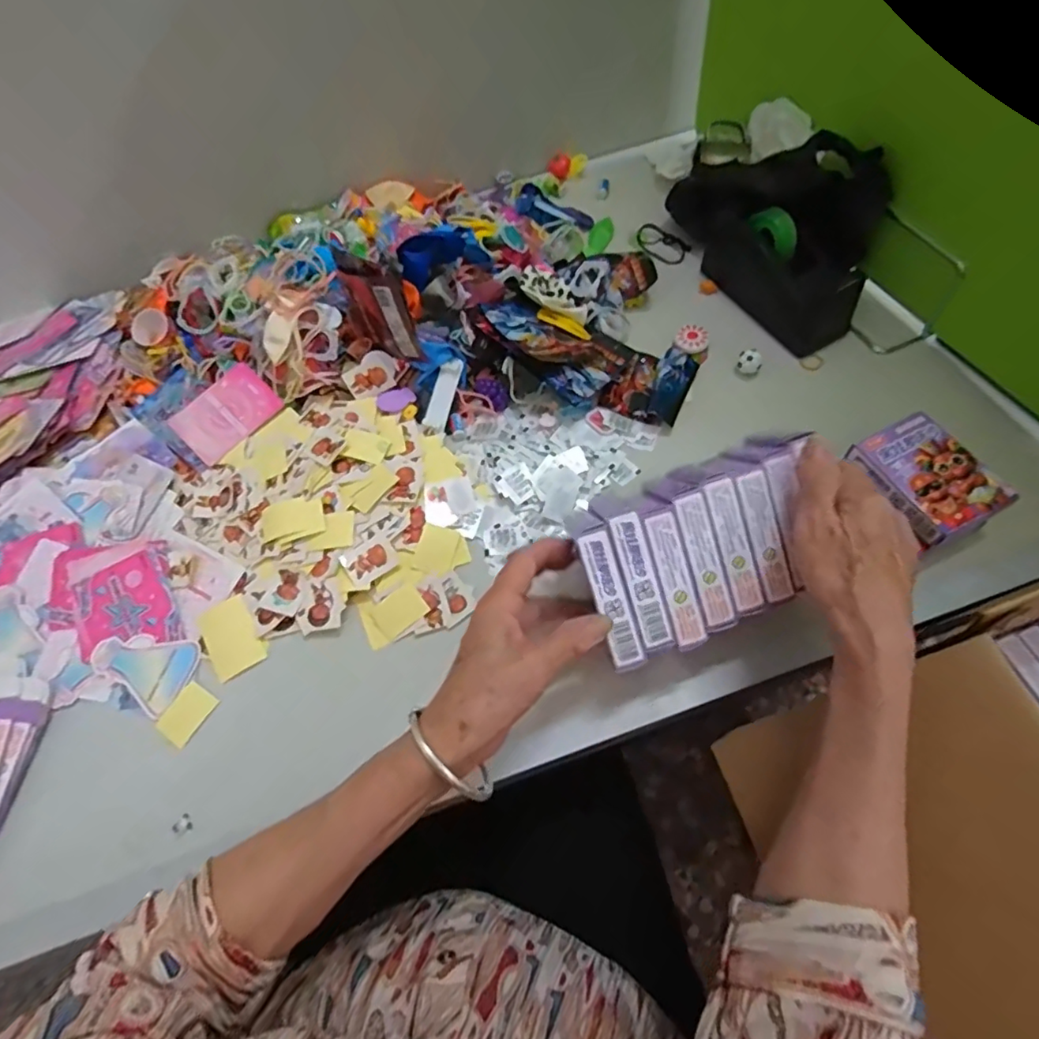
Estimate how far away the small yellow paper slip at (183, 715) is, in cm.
42.3
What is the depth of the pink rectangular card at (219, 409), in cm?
51.4
